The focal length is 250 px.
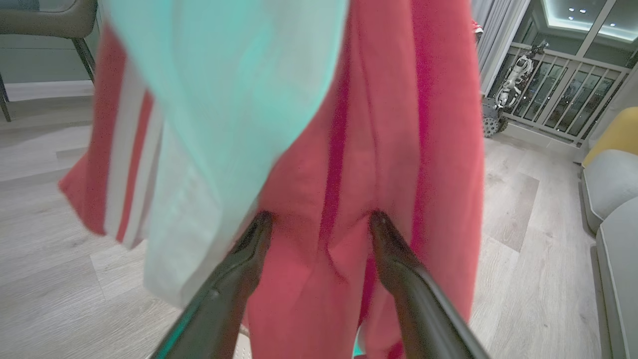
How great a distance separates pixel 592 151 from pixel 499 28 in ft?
5.41

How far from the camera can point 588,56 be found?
2.50 meters

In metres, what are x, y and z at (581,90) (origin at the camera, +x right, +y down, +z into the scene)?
(2.850, -0.965, 2.591)

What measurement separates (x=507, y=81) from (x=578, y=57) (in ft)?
3.00

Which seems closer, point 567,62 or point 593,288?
point 593,288

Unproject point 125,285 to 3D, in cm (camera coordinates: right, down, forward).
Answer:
(-48.3, 26.5, 61.2)

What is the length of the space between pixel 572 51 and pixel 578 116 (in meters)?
0.71

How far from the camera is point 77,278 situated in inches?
23.68

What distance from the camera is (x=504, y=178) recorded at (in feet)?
5.64

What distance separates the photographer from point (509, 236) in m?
1.13

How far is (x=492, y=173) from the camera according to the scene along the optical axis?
5.712 ft

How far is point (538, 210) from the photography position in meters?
1.40

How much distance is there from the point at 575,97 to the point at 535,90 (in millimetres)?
393

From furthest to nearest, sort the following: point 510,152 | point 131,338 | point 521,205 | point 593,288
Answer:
point 510,152 > point 521,205 > point 593,288 > point 131,338

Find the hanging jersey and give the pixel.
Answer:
[398,125]

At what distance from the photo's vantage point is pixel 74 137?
3.779ft

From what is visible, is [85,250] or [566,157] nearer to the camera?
[85,250]

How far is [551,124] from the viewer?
2827mm
